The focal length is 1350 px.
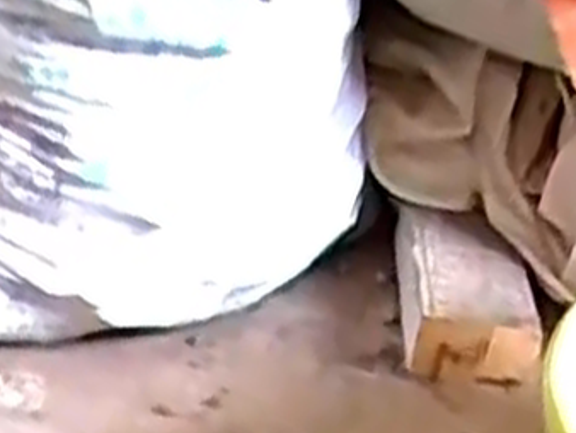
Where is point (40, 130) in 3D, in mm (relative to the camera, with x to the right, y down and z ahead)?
(-170, -59, 920)

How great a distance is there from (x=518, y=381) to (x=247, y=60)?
31.8cm

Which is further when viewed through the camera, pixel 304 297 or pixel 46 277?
pixel 304 297

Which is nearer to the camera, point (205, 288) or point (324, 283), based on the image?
point (205, 288)

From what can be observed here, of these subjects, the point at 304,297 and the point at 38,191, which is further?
the point at 304,297

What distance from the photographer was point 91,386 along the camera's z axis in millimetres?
1010

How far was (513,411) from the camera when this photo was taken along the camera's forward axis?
0.991m

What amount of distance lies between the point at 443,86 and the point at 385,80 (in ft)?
0.168

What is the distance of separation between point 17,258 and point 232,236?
157 mm

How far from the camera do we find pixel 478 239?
1.125m

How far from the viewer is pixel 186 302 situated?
1.007m

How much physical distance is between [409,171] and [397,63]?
94 mm

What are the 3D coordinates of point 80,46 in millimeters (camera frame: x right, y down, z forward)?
(-135, -111, 875)

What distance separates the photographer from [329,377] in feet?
3.458

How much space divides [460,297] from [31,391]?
0.330m

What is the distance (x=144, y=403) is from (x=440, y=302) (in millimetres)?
232

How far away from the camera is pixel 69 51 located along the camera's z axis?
2.887ft

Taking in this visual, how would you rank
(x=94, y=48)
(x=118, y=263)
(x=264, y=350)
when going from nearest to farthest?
(x=94, y=48)
(x=118, y=263)
(x=264, y=350)

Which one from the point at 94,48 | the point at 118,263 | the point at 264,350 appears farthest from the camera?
the point at 264,350

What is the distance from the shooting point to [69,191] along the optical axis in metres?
0.933

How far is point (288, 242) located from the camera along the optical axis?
1.060 m

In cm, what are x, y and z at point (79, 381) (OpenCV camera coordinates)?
(-15.8, 12.5, 101.7)

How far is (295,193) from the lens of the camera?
3.384 feet
